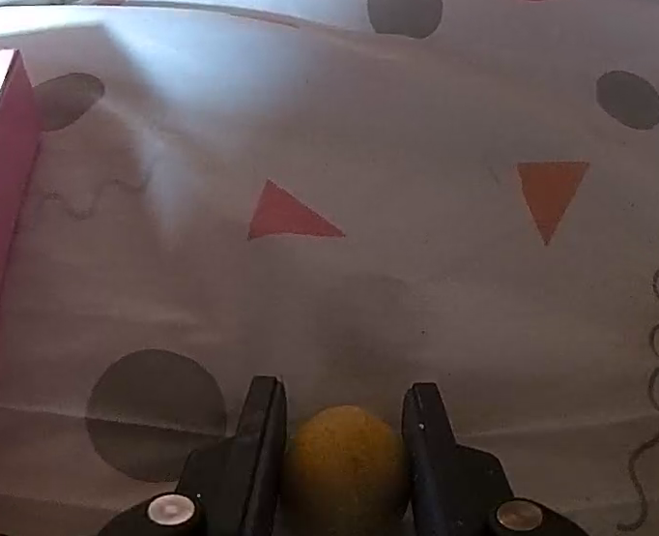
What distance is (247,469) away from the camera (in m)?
0.090

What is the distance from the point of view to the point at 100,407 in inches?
4.63

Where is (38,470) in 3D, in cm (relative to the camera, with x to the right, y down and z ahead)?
(-6.0, 4.2, 10.6)

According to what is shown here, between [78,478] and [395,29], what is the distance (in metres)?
0.196

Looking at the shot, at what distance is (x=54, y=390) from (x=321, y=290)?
0.067 meters

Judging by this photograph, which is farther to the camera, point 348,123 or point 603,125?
point 603,125

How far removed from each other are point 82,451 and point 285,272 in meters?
0.065

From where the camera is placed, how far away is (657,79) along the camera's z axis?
0.223 metres

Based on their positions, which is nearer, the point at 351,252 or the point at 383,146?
the point at 351,252

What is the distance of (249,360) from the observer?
130mm

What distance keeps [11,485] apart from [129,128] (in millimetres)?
113

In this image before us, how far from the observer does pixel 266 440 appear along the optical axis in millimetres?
99

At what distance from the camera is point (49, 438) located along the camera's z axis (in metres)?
0.111

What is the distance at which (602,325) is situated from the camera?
148mm

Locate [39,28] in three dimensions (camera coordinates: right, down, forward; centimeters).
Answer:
(-11.4, -9.2, 19.8)

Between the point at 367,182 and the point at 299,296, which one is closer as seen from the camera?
the point at 299,296

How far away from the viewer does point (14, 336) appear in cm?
12.6
